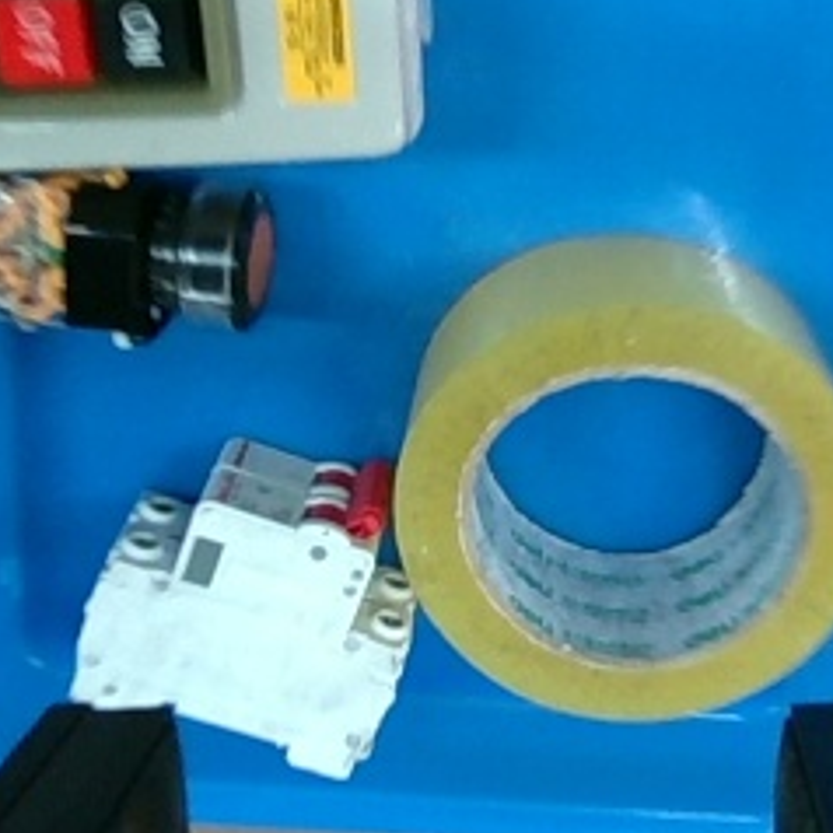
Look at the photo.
the breaker near (253, 614)_width (metres):
0.08
camera depth of the tape near (638, 477) (metres):
0.36
the breaker near (253, 614) depth from viewpoint (metres):
0.33
